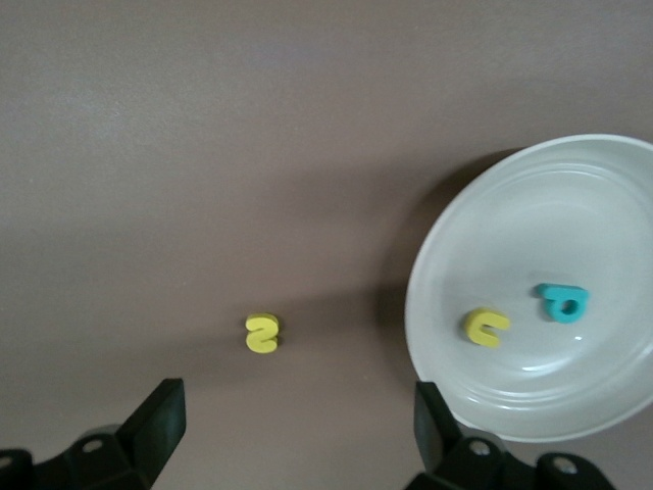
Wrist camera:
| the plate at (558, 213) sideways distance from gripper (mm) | right: 153 |
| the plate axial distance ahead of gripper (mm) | 86 |
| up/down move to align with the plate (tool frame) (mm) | up: 70 |
